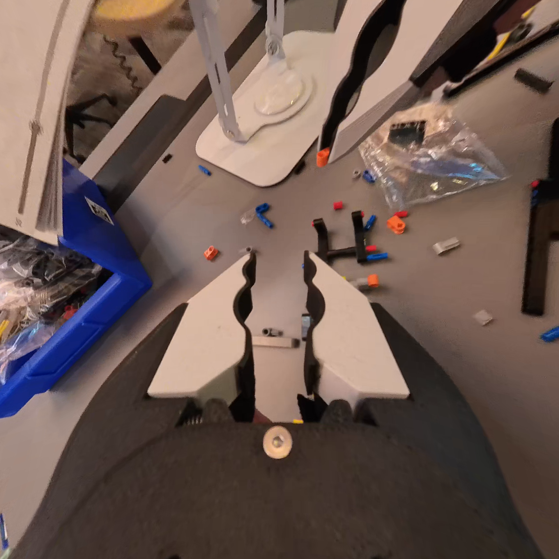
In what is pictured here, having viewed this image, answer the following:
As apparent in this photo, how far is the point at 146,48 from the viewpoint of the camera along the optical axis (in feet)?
4.776

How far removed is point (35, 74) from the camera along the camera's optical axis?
11.1cm

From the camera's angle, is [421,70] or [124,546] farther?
[421,70]

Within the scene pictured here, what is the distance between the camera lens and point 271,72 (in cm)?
31.6

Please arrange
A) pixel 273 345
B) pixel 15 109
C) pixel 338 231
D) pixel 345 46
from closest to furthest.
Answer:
pixel 15 109 < pixel 345 46 < pixel 273 345 < pixel 338 231

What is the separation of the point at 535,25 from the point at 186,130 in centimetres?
40.4

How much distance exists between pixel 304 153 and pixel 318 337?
24.4 centimetres

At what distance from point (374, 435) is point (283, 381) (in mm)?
156

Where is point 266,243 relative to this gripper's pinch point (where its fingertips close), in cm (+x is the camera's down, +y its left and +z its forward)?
(-2.2, 1.4, 9.4)

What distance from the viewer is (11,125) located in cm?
11.7

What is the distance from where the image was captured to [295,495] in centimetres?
4.2

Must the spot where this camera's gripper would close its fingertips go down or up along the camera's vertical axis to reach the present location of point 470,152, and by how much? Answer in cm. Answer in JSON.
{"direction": "up", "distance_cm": 9.4}

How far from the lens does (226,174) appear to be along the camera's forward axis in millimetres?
298

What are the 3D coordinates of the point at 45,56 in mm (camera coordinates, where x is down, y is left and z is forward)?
(-104, 109, 110)

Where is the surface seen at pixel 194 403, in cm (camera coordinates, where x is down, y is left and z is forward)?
(3.3, 2.3, 6.2)

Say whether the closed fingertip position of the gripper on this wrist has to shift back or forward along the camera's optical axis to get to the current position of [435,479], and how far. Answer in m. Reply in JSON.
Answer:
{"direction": "back", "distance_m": 0.108}

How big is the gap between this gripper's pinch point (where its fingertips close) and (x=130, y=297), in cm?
18.7

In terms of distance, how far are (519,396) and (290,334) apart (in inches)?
6.06

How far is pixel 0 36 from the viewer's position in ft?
0.344

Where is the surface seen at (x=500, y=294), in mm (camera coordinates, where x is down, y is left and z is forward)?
(11, -155, 165)

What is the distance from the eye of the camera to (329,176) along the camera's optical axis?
0.244m

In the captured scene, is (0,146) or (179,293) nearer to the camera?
(0,146)

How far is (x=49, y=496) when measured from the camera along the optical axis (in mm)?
45

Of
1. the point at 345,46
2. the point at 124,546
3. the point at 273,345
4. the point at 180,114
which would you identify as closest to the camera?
the point at 124,546

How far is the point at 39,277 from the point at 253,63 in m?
0.395

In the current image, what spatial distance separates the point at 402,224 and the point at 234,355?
0.601 feet

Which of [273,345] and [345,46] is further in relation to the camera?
[273,345]
